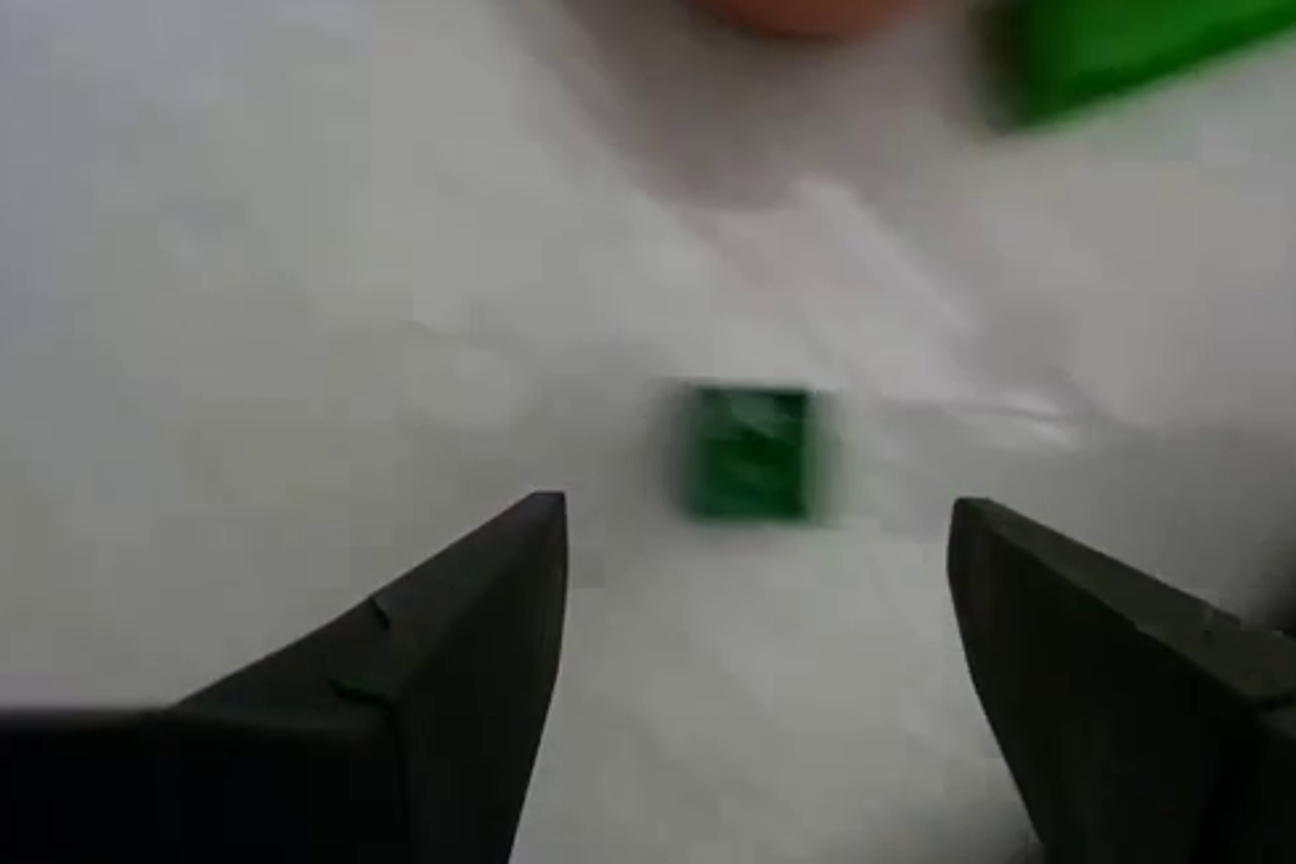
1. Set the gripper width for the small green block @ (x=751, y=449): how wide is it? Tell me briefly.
Just about 1.3 inches.
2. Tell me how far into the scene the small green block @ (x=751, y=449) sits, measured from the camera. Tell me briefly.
Its depth is about 8.3 inches.
